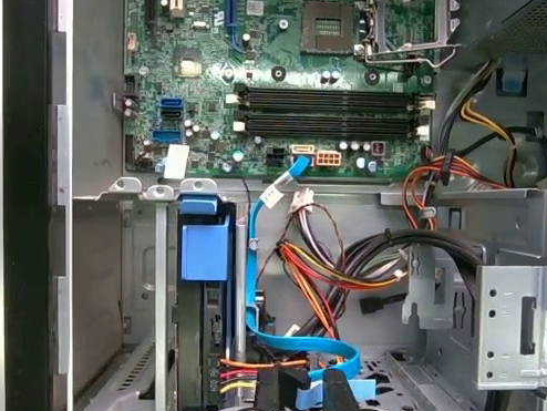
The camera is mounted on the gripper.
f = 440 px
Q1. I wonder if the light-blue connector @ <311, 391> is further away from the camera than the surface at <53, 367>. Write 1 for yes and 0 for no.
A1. 0

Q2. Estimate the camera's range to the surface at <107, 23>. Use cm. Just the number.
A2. 30.9

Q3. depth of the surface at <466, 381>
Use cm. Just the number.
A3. 28.5

